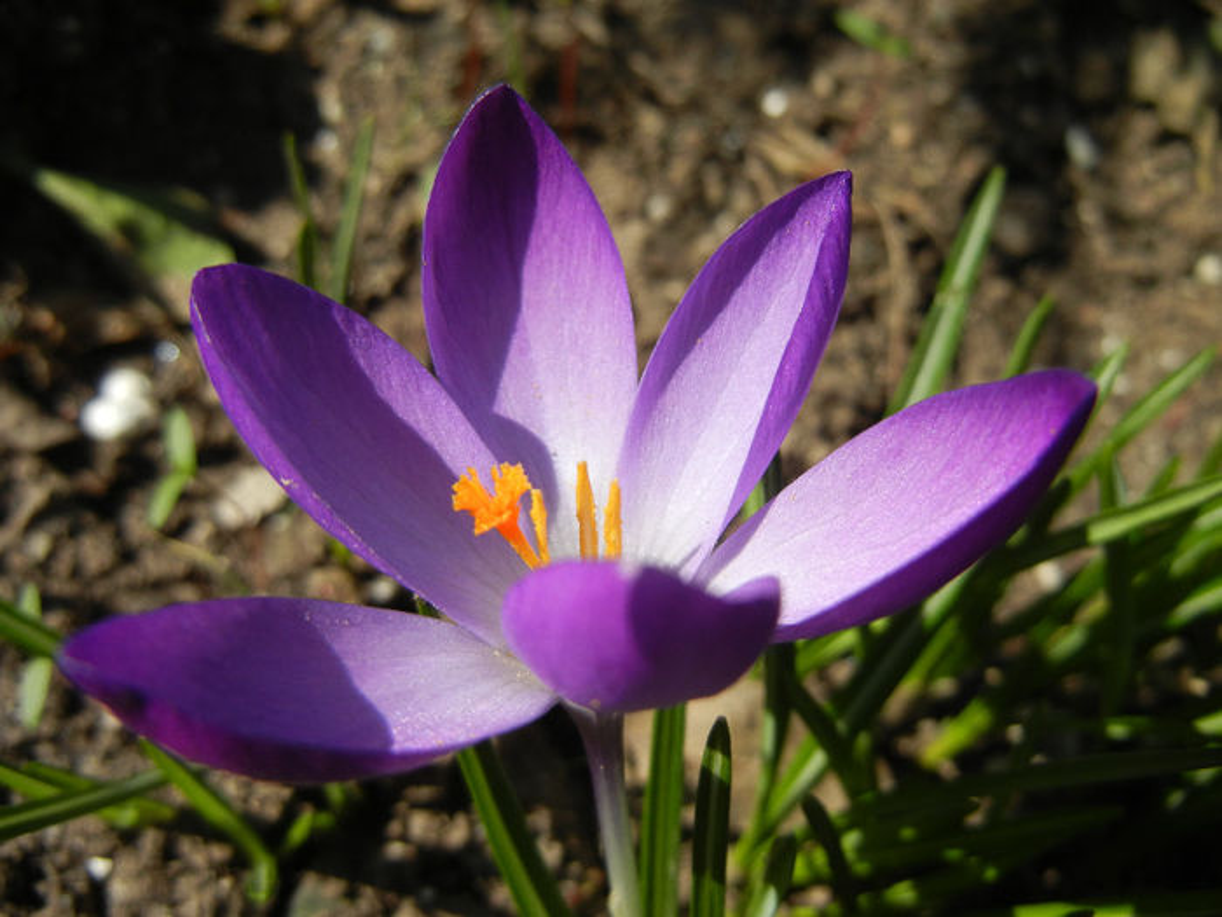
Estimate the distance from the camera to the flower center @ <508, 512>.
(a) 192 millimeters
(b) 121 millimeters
(b)
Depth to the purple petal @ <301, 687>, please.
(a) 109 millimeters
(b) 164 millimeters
(a)
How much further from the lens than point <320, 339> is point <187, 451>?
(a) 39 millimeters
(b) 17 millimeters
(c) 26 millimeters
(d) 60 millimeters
(d)
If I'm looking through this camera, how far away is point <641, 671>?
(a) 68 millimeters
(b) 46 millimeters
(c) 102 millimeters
(c)
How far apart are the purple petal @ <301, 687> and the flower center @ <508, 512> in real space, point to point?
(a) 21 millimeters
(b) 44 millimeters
(a)
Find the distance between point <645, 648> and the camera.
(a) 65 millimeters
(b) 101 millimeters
(b)
